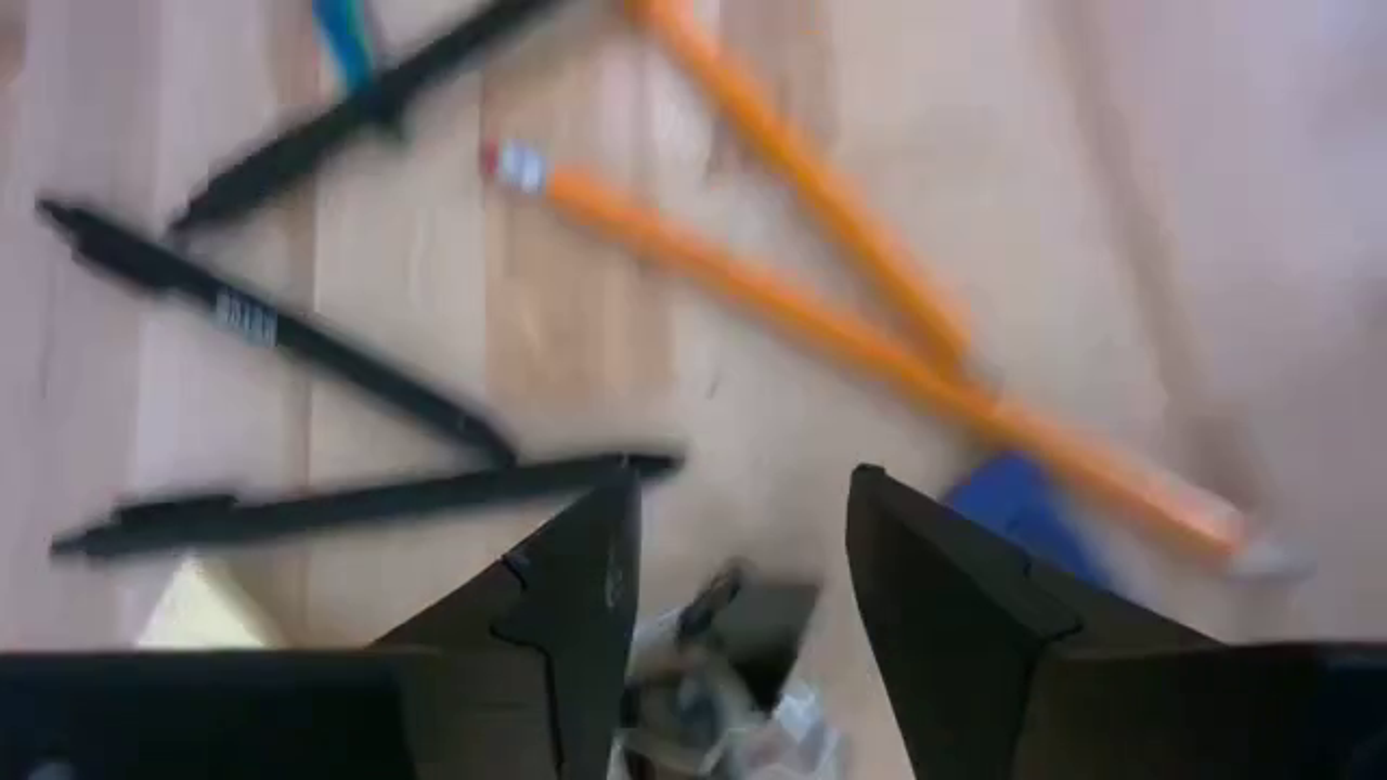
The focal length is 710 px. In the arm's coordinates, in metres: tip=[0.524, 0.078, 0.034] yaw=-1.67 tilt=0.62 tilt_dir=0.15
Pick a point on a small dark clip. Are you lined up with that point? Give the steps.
Small dark clip: pixel (720, 648)
Spot straight below the gripper: (775, 523)
Gap right in the picture ≈ -0.012 m
Gap up in the picture ≈ -0.025 m
Picture right, in the arm's axes = (cos(yaw), sin(yaw)) = (cos(-1.67), sin(-1.67)) = (-0.099, -0.995)
Picture up, in the arm's axes = (-sin(yaw), cos(yaw)) = (0.995, -0.099)
Move = gap right × picture right + gap up × picture up = -0.012 × (-0.099, -0.995) + (-0.025) × (0.995, -0.099) = (-0.024, 0.014) m
Target = tip + move = (0.524, 0.078) + (-0.024, 0.014) = (0.500, 0.092) m
Length of the move = √((-0.024)² + 0.014²) = 0.028 m
Lined up (within 0.02 m)? 0.028 ≥ 0.02, so no
